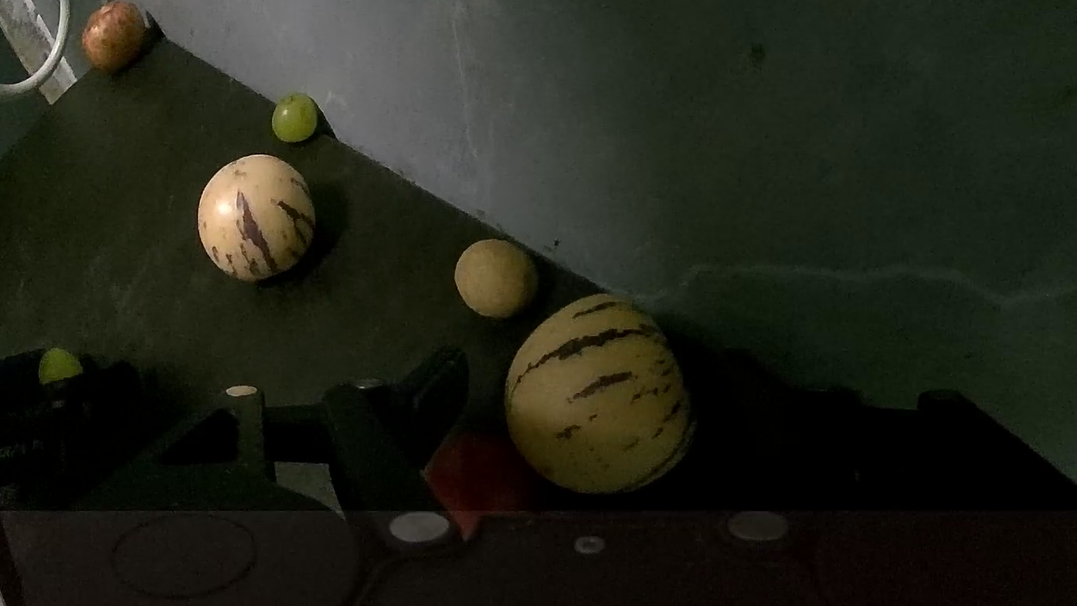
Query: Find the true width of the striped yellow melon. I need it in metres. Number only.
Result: 0.047
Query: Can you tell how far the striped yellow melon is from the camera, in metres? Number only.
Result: 0.131
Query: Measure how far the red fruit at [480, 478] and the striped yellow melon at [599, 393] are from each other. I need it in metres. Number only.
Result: 0.043
